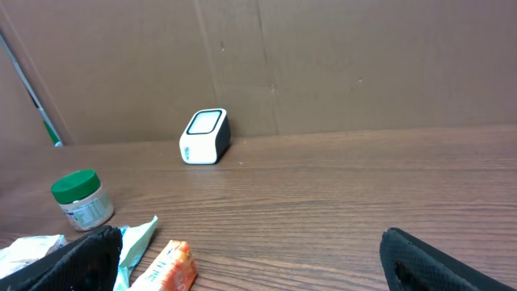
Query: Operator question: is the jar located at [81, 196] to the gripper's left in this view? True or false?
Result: true
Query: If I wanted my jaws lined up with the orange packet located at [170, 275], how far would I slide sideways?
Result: left: 8.9 cm
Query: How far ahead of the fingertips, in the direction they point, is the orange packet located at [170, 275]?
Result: 11.6 cm
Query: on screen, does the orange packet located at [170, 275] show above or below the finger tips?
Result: below
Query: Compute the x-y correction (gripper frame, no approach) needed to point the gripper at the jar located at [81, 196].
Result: left: 27.6 cm, down: 17.3 cm
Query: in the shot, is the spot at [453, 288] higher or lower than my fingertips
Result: lower
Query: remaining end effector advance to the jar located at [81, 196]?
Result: 26.4 cm
